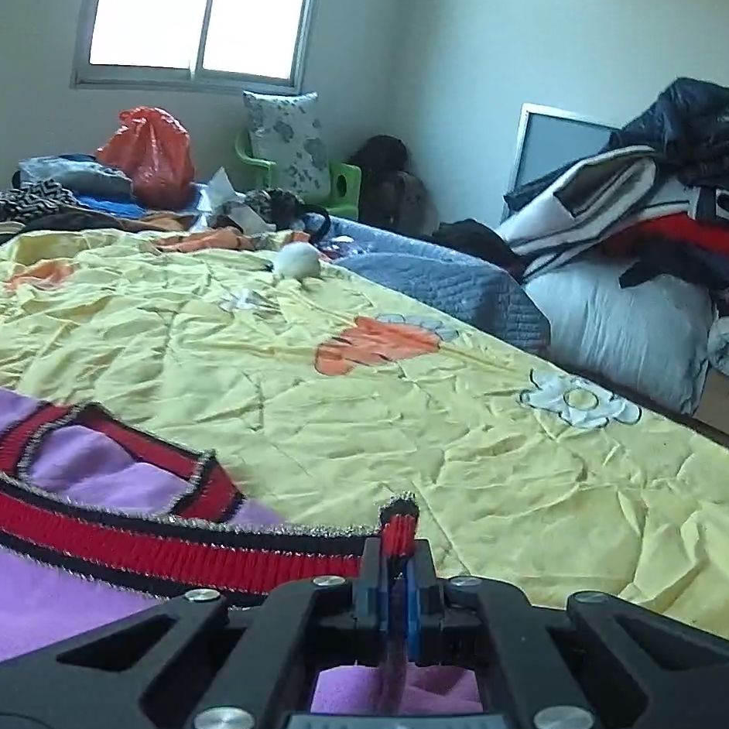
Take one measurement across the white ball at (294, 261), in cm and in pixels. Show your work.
Actual size ~ 6.0 cm
Edge pixels: (273, 261), (320, 261)
Size in the image = 320 - 273 = 47 px
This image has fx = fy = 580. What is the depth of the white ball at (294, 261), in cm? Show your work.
Depth = focal length * actual size / size in the image = 580 * 6.0 / 47 = 74.0 cm
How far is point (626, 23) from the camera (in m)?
1.84
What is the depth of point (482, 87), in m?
2.42
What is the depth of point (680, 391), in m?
1.62
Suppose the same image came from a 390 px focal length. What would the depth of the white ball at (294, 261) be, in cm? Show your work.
Depth = focal length * actual size / size in the image = 390 * 6.0 / 47 = 49.8 cm
